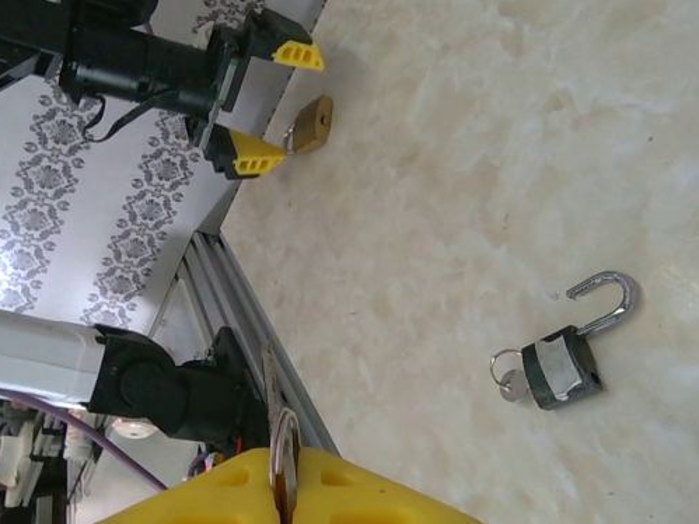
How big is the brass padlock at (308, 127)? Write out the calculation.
Physical size ~ 5.5 cm
Opposite edges: (302, 153), (316, 98)
Size in the image = sqrt((316 - 302)**2 + (153 - 98)**2) = 57 px
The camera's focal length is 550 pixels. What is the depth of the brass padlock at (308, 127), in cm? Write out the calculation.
Distance from the camera = focal length * physical size / size in the image = 550 * 5.5 / 57 = 53.1 cm
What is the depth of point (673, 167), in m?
0.242
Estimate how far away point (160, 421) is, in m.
0.453
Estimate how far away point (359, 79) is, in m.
0.493
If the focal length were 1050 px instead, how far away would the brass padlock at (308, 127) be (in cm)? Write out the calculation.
Distance from the camera = focal length * physical size / size in the image = 1050 * 5.5 / 57 = 101.3 cm
